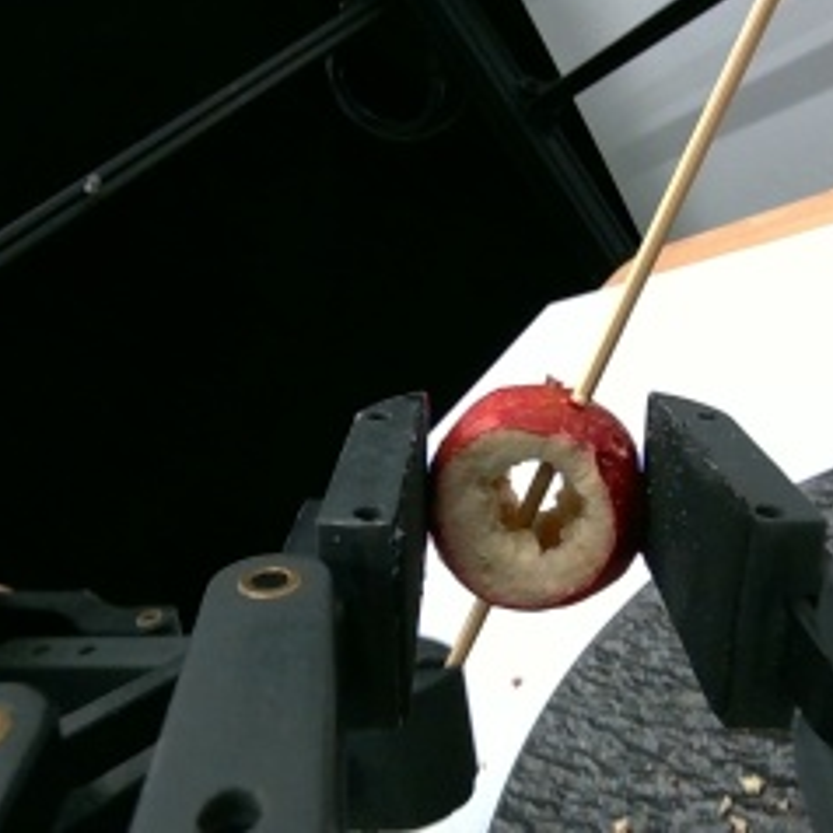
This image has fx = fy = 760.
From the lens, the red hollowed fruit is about 0.097 meters away.
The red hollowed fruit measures 0.027 meters across.
